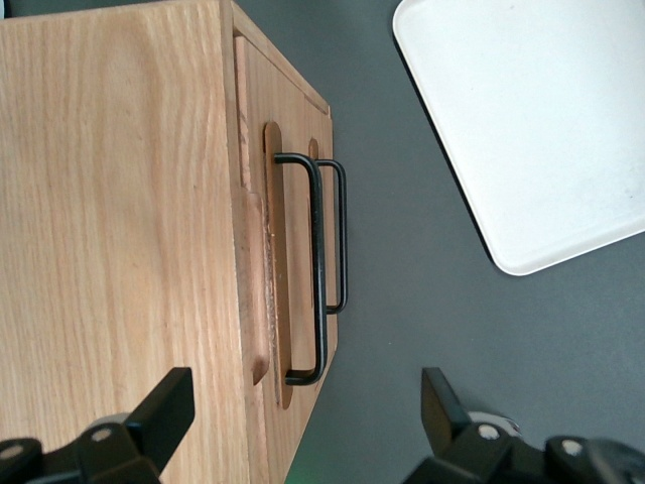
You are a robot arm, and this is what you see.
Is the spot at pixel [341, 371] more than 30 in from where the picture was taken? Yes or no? No.
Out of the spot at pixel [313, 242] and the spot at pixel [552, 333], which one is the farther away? The spot at pixel [552, 333].
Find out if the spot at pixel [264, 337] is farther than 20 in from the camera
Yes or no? No.
